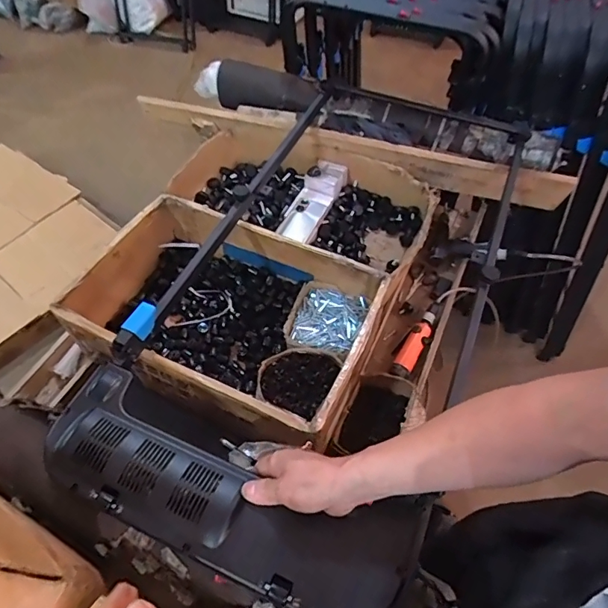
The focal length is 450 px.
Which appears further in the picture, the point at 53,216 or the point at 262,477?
the point at 53,216

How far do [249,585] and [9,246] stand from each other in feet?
6.281

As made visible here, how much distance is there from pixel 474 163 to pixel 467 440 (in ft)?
2.512

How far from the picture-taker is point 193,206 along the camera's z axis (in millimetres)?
943

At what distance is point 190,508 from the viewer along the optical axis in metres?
0.543

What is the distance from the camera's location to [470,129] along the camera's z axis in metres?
1.093

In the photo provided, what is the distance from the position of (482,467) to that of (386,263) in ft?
2.206

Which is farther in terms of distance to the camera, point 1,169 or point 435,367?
point 1,169

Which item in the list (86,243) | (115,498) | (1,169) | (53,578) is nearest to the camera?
(53,578)

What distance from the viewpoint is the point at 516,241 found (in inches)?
51.37

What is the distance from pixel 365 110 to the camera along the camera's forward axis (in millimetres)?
1156

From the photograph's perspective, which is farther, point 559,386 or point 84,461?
point 84,461

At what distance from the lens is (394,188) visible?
112.0 cm

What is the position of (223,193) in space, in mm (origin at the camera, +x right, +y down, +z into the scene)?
(-206, -282, 1153)

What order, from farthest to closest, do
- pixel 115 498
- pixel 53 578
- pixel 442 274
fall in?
pixel 442 274 → pixel 115 498 → pixel 53 578

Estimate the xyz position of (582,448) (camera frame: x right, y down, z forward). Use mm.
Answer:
(255, 132, 411)

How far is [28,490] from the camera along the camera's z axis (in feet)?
2.003

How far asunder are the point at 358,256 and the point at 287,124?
417mm

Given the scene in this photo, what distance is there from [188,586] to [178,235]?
28.46 inches

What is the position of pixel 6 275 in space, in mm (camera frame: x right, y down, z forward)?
(-1193, -112, 1802)

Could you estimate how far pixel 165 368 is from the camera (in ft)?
2.377

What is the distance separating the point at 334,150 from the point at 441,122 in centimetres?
27.0

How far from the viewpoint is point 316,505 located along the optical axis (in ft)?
1.647
